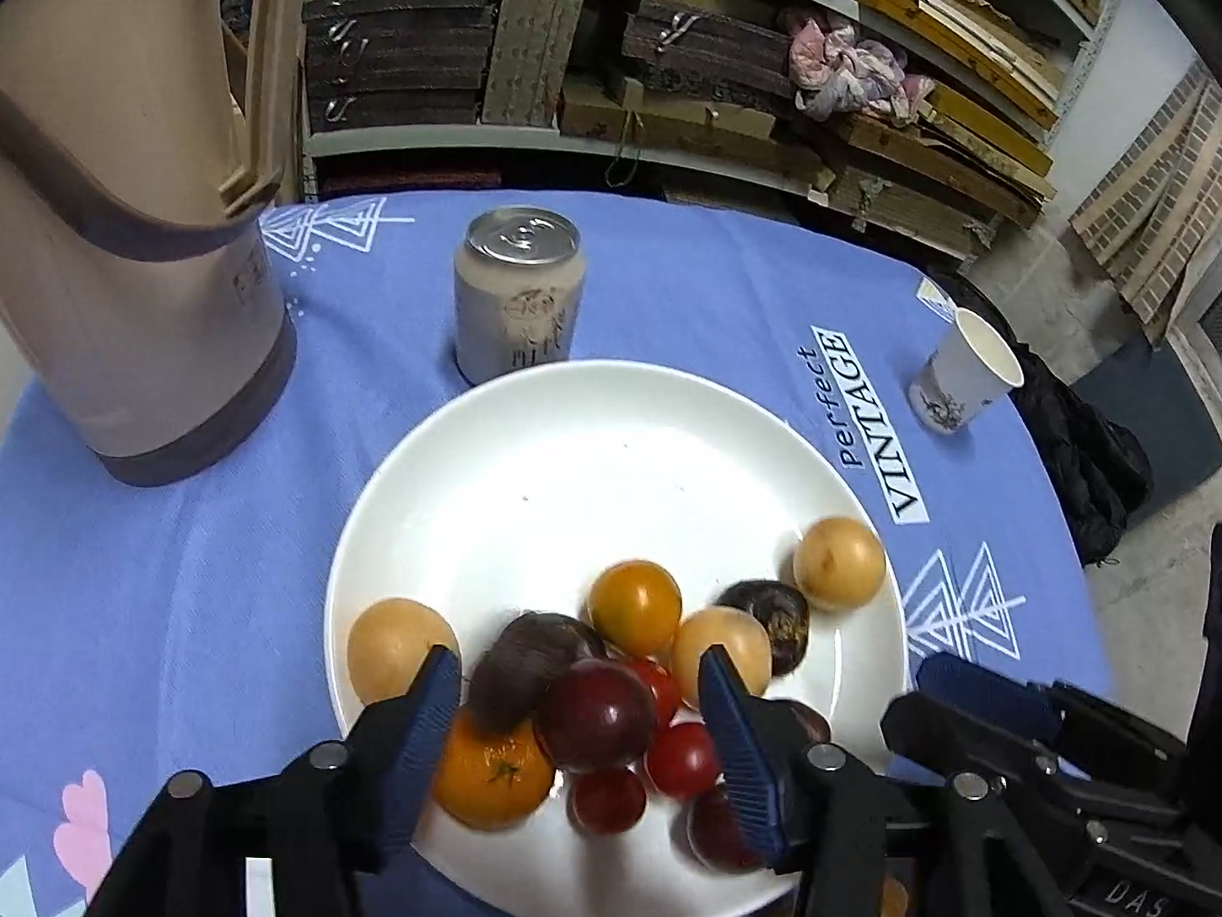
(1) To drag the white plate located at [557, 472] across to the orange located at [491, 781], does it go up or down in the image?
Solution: down
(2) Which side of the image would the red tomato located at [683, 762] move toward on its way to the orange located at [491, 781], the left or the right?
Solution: left
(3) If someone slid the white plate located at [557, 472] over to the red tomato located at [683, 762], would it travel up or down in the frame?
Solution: down
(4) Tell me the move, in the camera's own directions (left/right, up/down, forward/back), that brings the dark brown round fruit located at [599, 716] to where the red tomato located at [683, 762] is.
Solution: right 3.3 cm, down 3.0 cm and forward 2.7 cm
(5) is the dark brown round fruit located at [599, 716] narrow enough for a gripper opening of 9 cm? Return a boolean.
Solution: true
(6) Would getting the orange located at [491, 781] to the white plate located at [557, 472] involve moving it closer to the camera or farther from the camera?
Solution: farther
